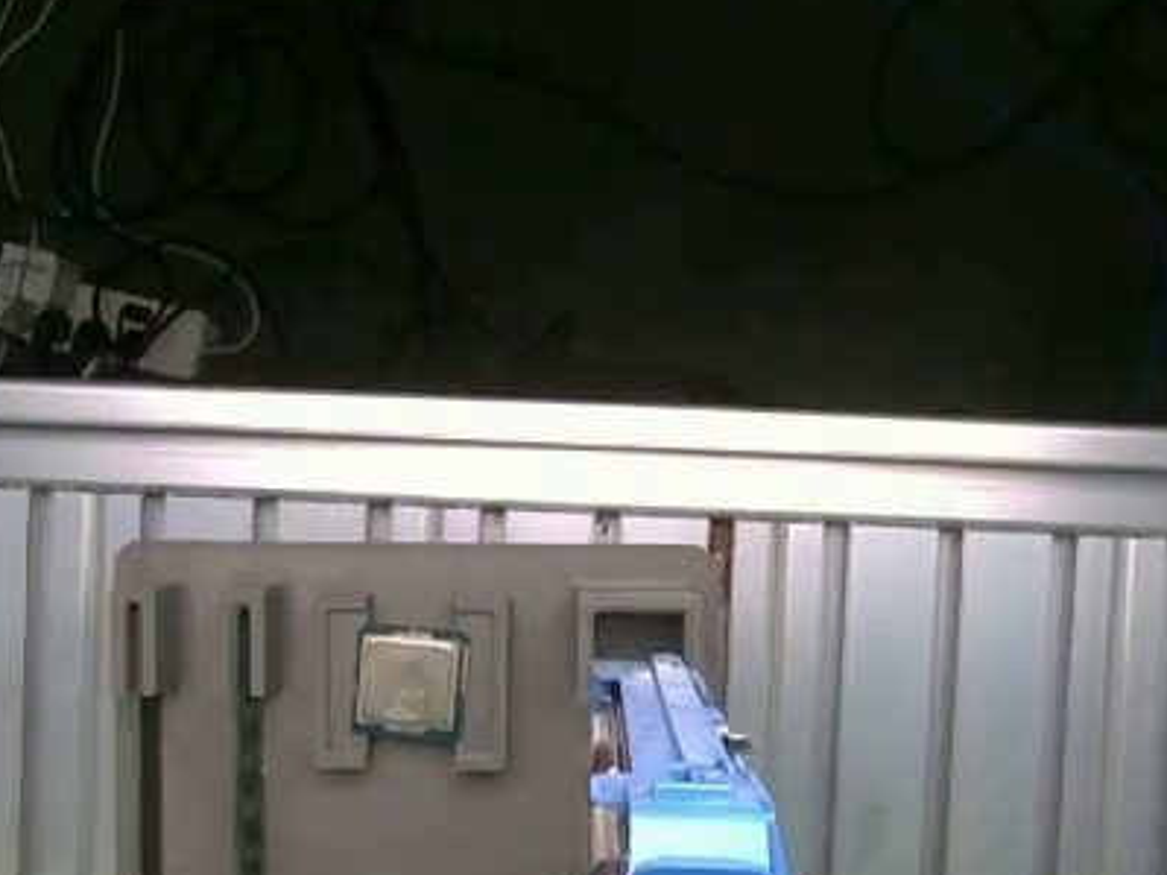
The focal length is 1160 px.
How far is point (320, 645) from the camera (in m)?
0.385
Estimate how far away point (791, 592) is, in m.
0.399
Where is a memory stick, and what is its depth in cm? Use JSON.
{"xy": [247, 806], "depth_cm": 37.8}
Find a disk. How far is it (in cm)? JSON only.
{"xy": [662, 709], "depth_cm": 19.9}
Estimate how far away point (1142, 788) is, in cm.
39.9
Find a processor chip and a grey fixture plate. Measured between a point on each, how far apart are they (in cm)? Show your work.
Processor chip: at (408, 680), depth ≈ 38.2 cm
Grey fixture plate: at (419, 820), depth ≈ 39.4 cm
Gap in the image plane ≈ 5.0 cm
Depth gap = 39.4 - 38.2 = 1.2 cm
Total distance = √(gap in the image plane² + depth gap²) = √(5.0² + 1.2²) = 5.1 cm
